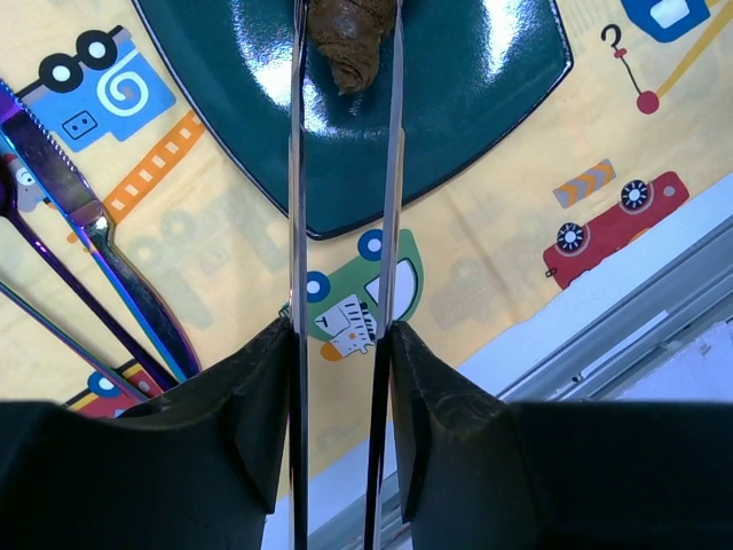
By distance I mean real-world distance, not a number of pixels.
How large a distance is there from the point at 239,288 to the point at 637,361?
10.63 inches

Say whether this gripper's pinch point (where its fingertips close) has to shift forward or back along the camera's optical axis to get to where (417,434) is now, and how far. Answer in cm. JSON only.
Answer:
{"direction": "back", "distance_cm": 7.4}

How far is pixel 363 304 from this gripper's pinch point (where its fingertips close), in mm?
114

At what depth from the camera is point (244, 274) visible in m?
0.25

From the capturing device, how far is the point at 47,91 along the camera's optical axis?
220 millimetres

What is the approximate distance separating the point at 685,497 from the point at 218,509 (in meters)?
0.07

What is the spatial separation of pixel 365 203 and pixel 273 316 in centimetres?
8.4

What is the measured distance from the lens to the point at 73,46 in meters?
0.22

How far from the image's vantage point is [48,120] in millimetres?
222

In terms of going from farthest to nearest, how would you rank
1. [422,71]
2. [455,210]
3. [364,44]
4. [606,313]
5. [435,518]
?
1. [606,313]
2. [455,210]
3. [422,71]
4. [364,44]
5. [435,518]

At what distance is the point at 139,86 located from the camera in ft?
0.74

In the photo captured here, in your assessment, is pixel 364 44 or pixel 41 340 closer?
pixel 364 44

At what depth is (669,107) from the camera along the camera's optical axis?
0.27 meters

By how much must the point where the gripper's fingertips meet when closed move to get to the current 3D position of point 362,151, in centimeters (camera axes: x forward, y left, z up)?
(7.9, -0.8, 8.1)

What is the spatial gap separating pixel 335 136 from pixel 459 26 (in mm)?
86

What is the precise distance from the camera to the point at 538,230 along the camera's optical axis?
0.27 m

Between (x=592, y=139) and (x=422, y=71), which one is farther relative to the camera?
(x=592, y=139)

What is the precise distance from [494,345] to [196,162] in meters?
0.20

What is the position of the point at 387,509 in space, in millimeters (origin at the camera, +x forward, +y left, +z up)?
(300, -20, -154)

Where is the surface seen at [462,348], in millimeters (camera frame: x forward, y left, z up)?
(278, -64, -43)

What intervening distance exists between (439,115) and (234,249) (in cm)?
13.0

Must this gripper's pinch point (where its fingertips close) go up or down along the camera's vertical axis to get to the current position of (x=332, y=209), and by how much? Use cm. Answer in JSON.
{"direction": "up", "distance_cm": 5.2}

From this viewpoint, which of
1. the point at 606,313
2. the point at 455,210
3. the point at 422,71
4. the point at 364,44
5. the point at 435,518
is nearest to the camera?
the point at 435,518

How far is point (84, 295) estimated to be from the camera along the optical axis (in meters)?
0.24

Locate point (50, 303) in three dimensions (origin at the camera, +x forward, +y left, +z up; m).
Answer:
(0.237, 0.163, -0.013)

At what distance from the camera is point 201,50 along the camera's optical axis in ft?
0.69

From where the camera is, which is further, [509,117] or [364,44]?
[509,117]
